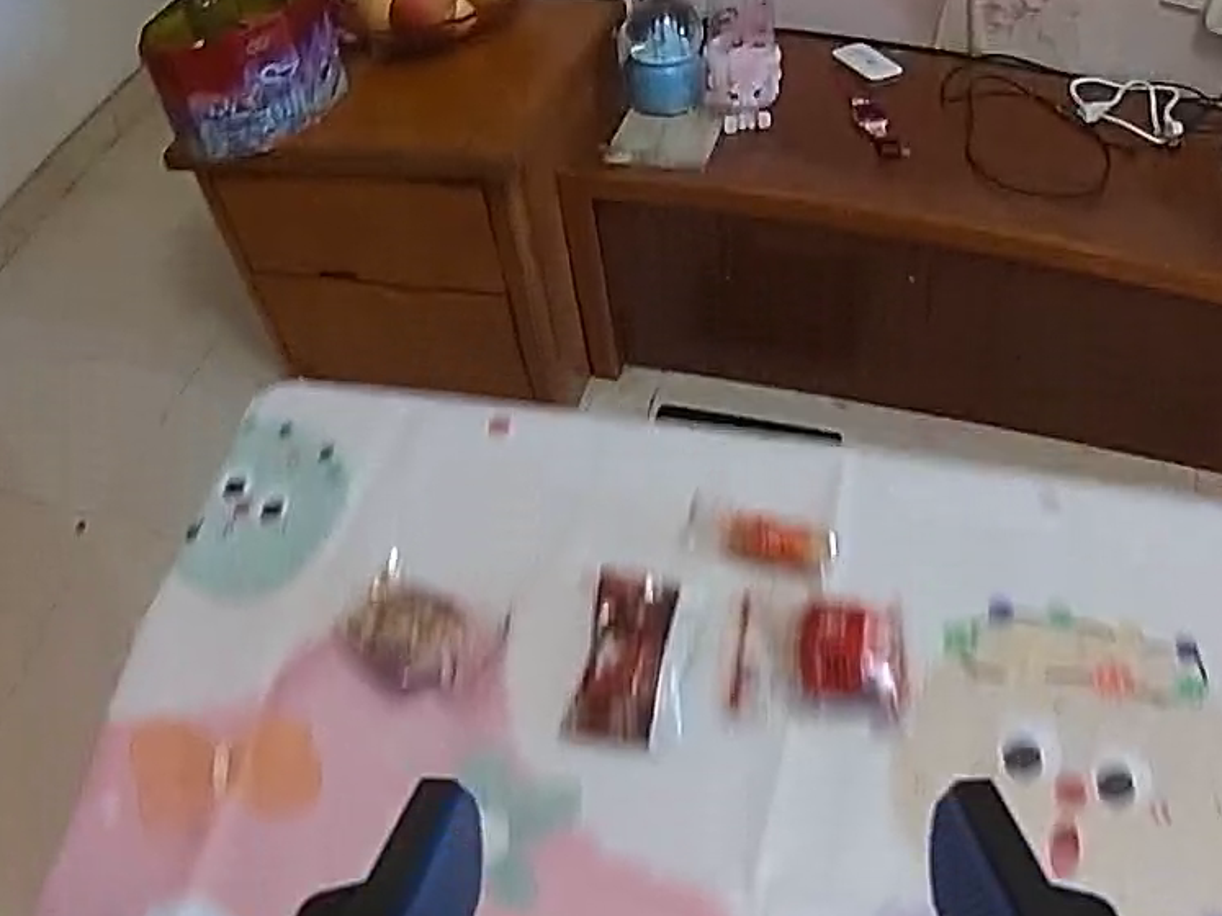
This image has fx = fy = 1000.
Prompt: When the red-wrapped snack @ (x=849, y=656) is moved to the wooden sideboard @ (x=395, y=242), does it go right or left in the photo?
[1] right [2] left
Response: [2]

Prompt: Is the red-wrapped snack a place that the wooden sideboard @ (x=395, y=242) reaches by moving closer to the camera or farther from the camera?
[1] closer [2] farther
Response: [1]

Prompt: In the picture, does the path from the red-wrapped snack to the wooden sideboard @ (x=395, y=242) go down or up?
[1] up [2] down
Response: [1]

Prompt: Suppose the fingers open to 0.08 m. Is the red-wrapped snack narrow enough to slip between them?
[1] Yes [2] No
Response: [1]

